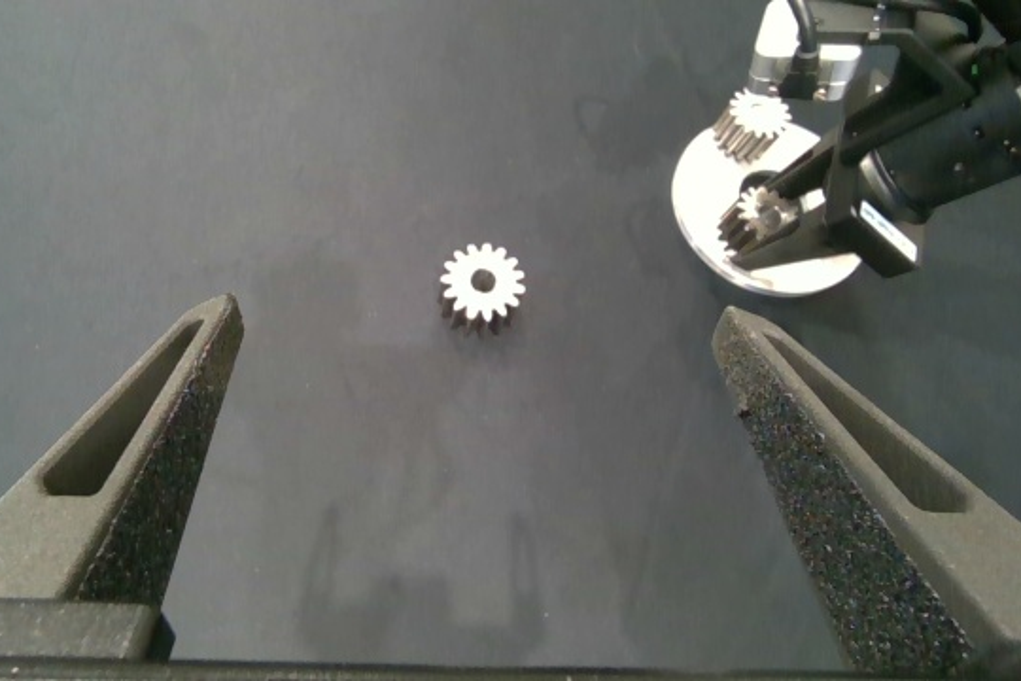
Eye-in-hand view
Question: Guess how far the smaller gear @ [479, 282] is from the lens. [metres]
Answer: 0.383 m

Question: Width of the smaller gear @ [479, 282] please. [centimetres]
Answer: 5.0 cm

